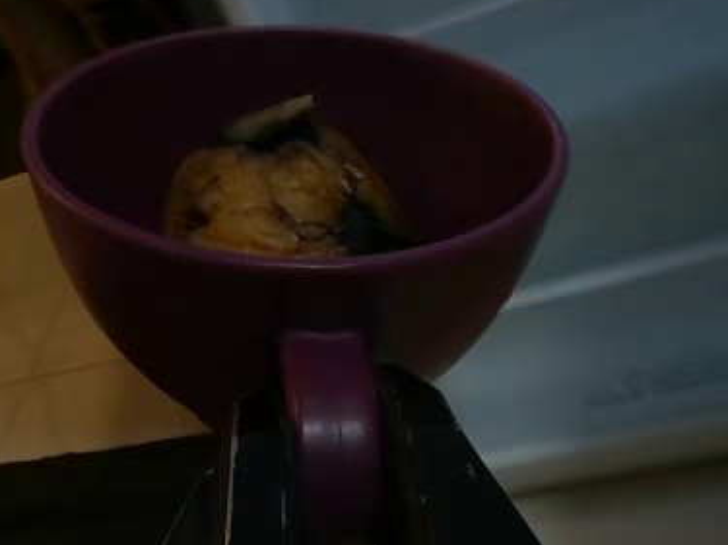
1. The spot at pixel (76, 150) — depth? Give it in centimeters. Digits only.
15.6
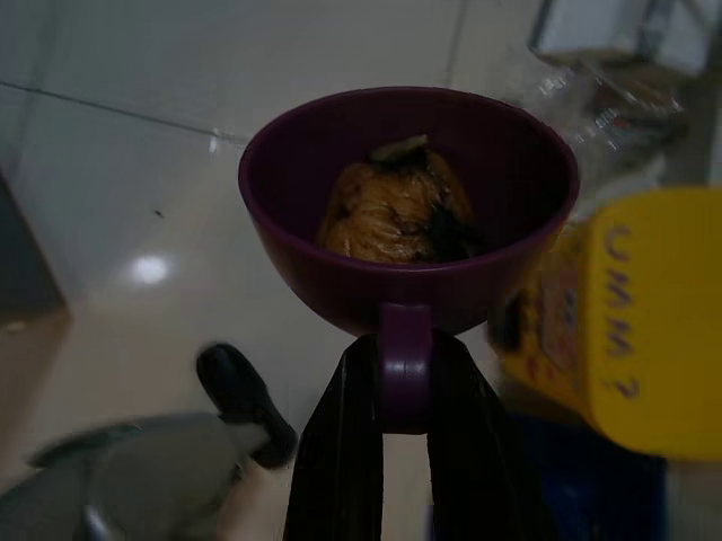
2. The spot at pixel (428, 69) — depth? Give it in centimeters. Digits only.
63.6
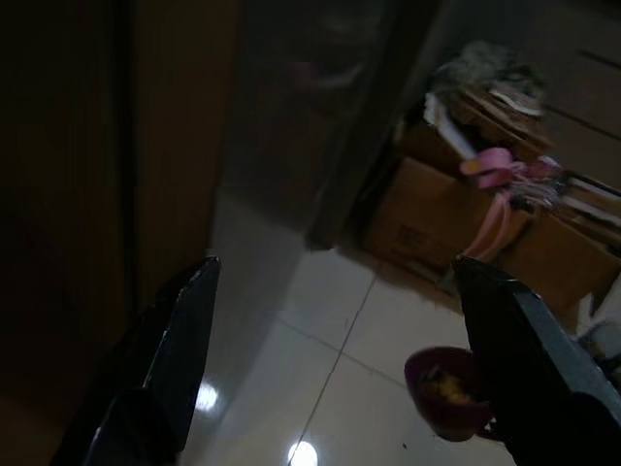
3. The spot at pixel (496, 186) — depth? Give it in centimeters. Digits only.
92.8
